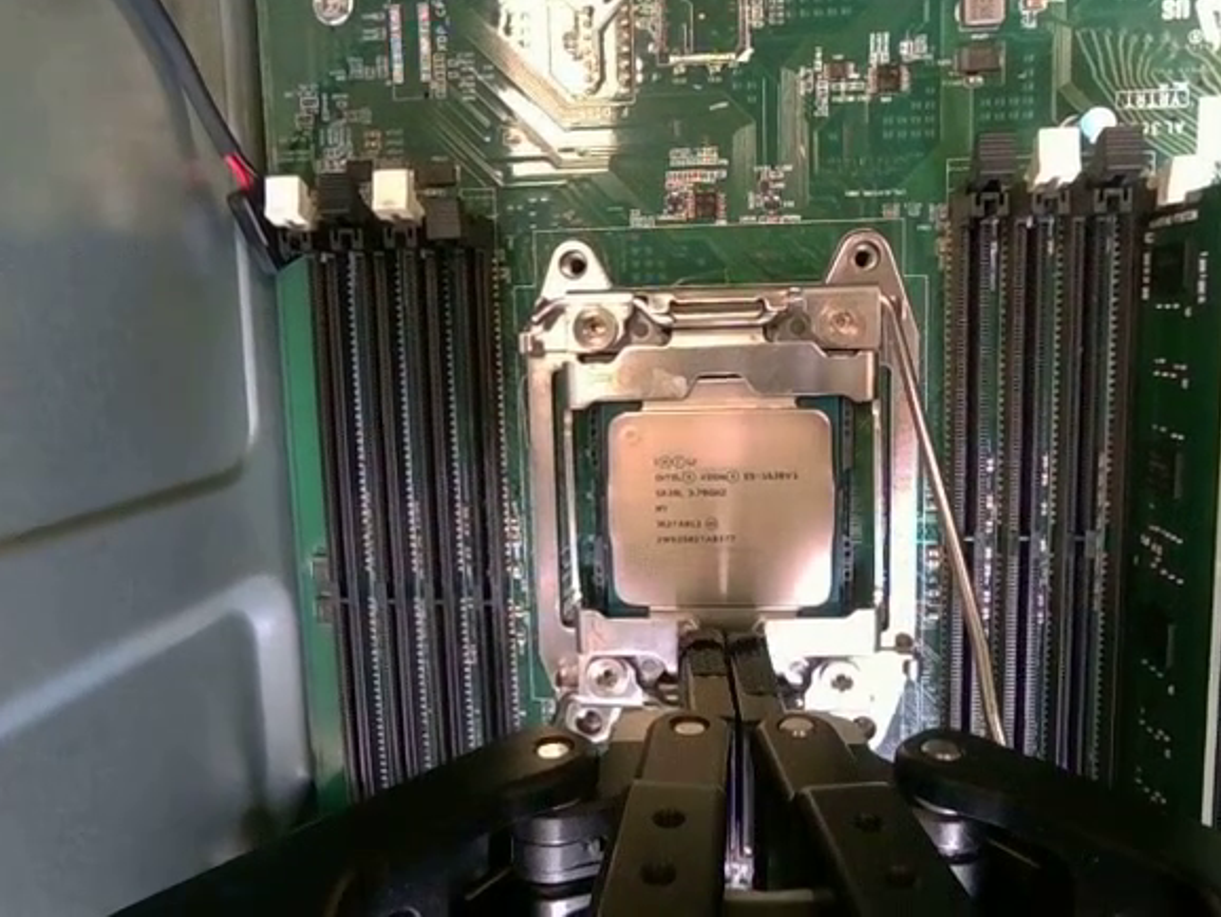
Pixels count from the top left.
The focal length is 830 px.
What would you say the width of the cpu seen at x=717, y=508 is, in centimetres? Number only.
4.4
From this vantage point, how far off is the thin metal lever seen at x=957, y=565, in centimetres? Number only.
16.1
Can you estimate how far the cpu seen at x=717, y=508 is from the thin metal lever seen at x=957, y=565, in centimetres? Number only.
4.8
